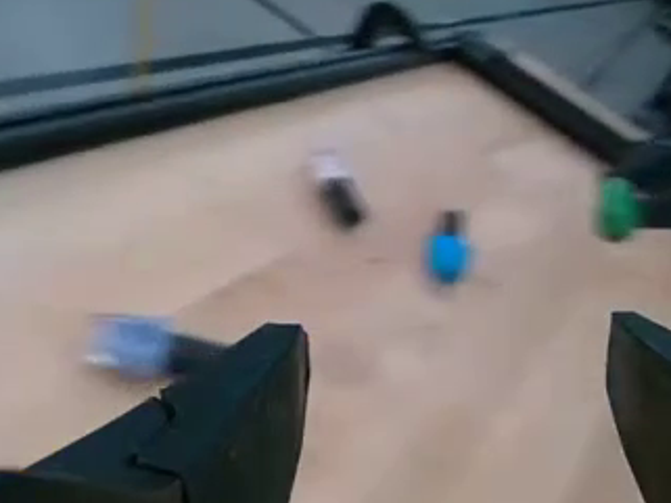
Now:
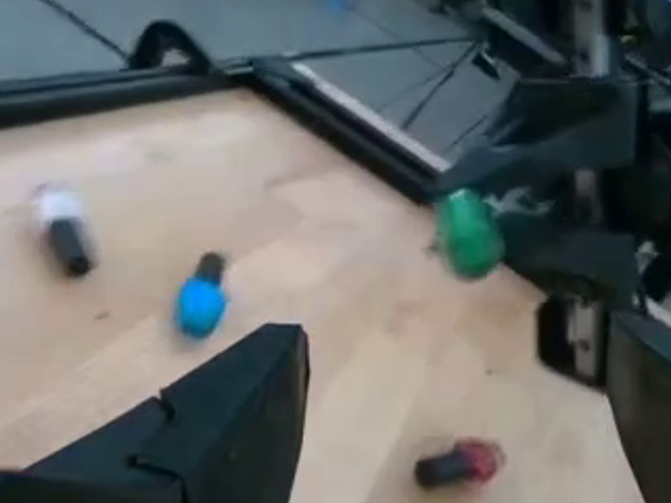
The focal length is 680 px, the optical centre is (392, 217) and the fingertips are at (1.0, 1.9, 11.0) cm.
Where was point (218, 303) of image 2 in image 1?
[458, 253]
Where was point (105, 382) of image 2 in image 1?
[387, 313]
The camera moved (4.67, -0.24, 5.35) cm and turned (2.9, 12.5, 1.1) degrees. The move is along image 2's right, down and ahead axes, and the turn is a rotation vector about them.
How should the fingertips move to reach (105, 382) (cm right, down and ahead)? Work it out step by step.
Same point in image 1: (387, 313)
Lens distortion: small
Without the rotation = (387, 313) rotated by (-2.9, -12.5, -1.1) degrees = (238, 353)
Parallax in x = 238 - 105 = 133 px
Pixels from centre = 238 - 392 = -154 px
Depth = (focal length * move right - pixels from centre * move ahead) / parallax = (680 * 4.67 - (-154) * 5.35) / 133 = (3175.6 - (-823.9)) / 133 = 3999.5 / 133 = 30.1 cm
Right of the camera = (x - centre x) * depth / focal length = (105 - 392) * 30.1 / 680 = -12.7 cm
Down from the camera = (y - centre y) * depth / focal length = (382 - 217) * 30.1 / 680 = 7.3 cm
Offset = (right, down, depth) - fingertips = (-12.7, 7.3, 30.1) - (1.0, 1.9, 11.0) = (-13.7, 5.4, 19.1) cm
Between the fingers? no
